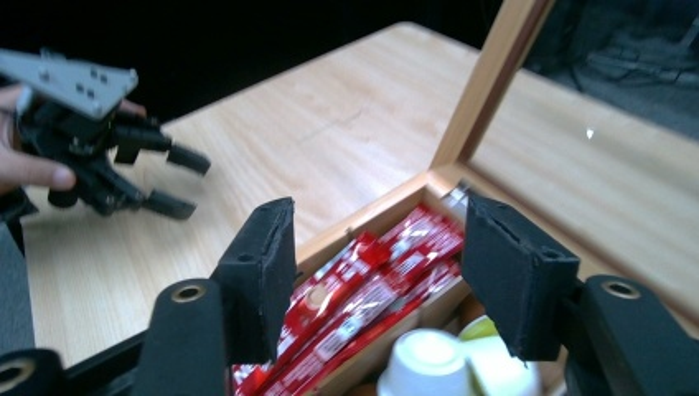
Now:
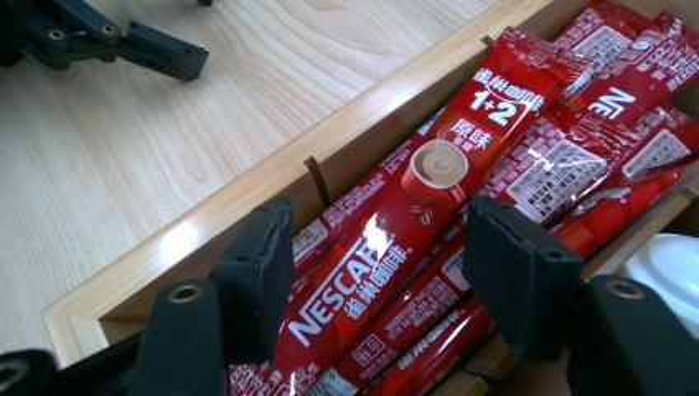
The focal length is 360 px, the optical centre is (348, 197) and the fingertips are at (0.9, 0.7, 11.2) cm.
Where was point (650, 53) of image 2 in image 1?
[434, 236]
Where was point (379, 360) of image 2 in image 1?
out of view
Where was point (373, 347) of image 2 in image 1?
[277, 389]
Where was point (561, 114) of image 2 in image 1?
[384, 270]
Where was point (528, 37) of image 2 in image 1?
[370, 233]
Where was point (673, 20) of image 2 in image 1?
[448, 220]
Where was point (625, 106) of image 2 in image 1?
[417, 264]
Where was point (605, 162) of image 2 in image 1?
[395, 296]
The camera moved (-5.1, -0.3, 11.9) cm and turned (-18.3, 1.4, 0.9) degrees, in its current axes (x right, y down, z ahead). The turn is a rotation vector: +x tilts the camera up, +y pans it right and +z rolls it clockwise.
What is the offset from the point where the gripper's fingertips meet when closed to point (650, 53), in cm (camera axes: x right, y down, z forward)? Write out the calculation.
Same point in image 1: (434, 236)
Lens distortion: small
Without the rotation = (434, 236) rotated by (18.3, -1.4, -0.9) degrees = (426, 118)
Parallax in x = 426 - 650 = -224 px
Pixels from centre = 426 - 348 = 78 px
Depth = (focal length * move right - pixels from centre * move ahead) / parallax = (360 * (-5.1) - 78 * 11.9) / (-224) = (-1836 - 928.2) / (-224) = -2764.2 / (-224) = 12.3 cm
Right of the camera = (x - centre x) * depth / focal length = (650 - 348) * 12.3 / 360 = 10.3 cm
Down from the camera = (y - centre y) * depth / focal length = (53 - 197) * 12.3 / 360 = -4.9 cm
Offset = (right, down, depth) - fingertips = (10.3, -4.9, 12.3) - (0.9, 0.7, 11.2) = (9.4, -5.6, 1.1) cm
Would closing now pinch that exact spot? no
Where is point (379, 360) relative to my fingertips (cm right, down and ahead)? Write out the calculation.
Same point in image 1: out of view, so can't triangulate
Depth by eye ~ 10.2 cm
Right of the camera = (x - centre x) * depth / focal length = (379 - 348) * 10.2 / 360 = 0.9 cm
Down from the camera = (y - centre y) * depth / focal length = (360 - 197) * 10.2 / 360 = 4.6 cm
Offset = (right, down, depth) - fingertips = (0.9, 4.6, 10.2) - (0.9, 0.7, 11.2) = (0.0, 3.9, -1.0) cm
Would closing now pinch that exact spot? no
